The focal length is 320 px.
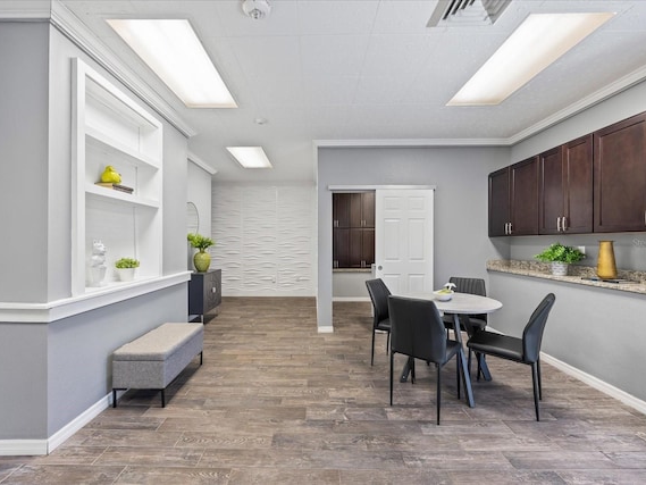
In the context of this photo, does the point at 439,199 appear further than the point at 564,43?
Yes

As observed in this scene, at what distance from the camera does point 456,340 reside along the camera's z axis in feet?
9.17

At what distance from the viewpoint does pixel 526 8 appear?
212cm

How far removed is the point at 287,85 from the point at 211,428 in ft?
9.75

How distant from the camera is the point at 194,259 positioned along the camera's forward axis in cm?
527

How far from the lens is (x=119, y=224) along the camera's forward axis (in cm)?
297

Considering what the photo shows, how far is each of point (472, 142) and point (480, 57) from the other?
2221 mm

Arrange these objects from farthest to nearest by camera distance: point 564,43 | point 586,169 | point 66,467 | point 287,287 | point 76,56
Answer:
point 287,287, point 586,169, point 564,43, point 76,56, point 66,467

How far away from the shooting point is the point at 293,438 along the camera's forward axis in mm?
2178

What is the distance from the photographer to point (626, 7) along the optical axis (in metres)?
2.11

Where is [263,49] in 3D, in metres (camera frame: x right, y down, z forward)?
(-0.46, -1.50, 2.47)

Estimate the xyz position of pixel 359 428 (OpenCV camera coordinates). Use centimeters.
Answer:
(26, 133, 230)

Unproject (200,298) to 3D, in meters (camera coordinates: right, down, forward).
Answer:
(-1.94, 0.88, 4.99)

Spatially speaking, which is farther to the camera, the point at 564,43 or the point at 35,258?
the point at 564,43

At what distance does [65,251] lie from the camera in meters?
2.10

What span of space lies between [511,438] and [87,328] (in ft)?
10.1

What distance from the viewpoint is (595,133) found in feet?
10.3

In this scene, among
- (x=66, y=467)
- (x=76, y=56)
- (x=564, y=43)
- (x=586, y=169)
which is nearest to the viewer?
(x=66, y=467)

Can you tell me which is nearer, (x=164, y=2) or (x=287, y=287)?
(x=164, y=2)

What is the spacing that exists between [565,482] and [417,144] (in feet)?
13.0

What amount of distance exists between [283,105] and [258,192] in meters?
4.47

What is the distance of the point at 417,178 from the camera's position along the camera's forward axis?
189 inches

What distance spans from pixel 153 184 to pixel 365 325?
3.69 meters
